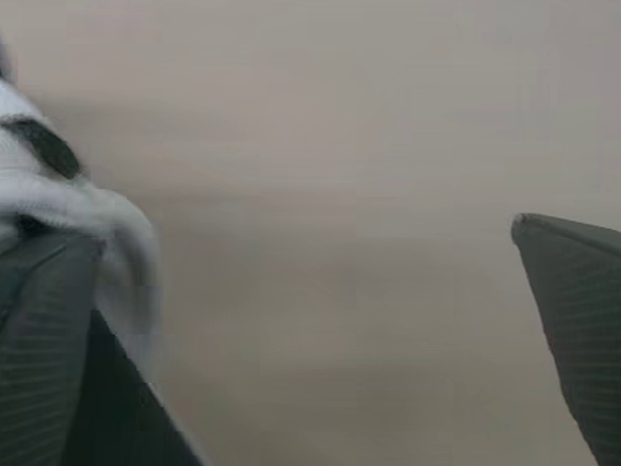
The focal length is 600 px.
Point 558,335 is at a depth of 3.6 in.
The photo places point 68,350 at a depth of 3.0 in.
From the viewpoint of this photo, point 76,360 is 3.1 in away.
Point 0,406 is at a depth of 2.3 in.
